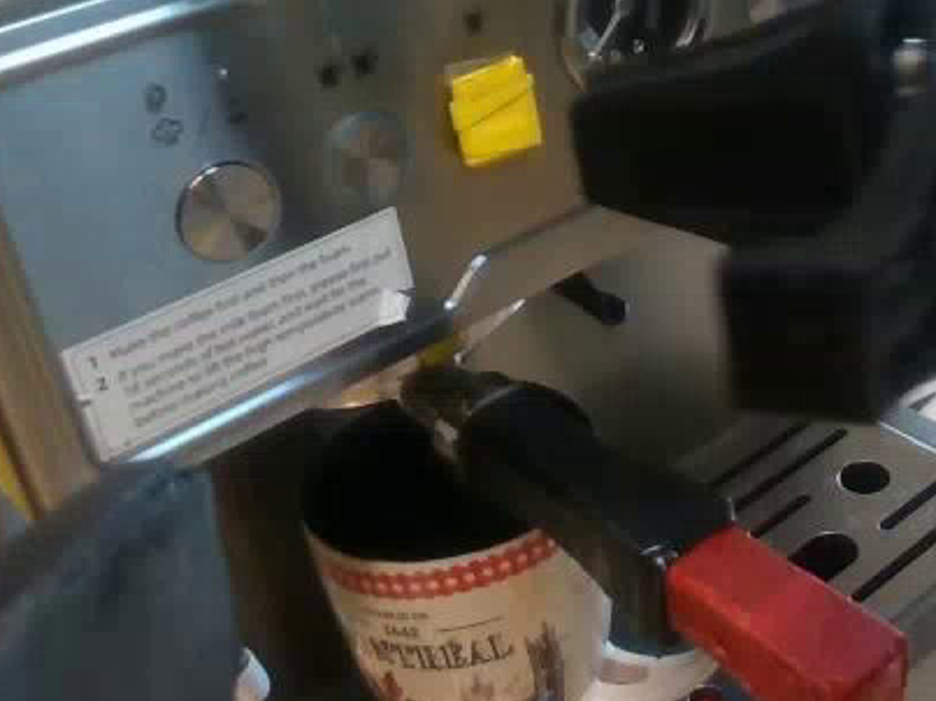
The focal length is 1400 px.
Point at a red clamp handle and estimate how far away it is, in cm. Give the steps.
Location: (816, 660)
Edge pixels: (745, 687), (825, 585)
Span in the image = sqrt((825 - 745)^2 + (687 - 585)^2) = 130 px
Physical span: about 2.4 cm
Distance from the camera = focal length * physical span / span in the image = 1400 * 2.4 / 130 = 25.8 cm
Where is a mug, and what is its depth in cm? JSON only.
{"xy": [470, 620], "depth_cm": 35.4}
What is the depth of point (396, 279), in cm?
29.7
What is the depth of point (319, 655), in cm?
45.1
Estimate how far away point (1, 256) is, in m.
0.24
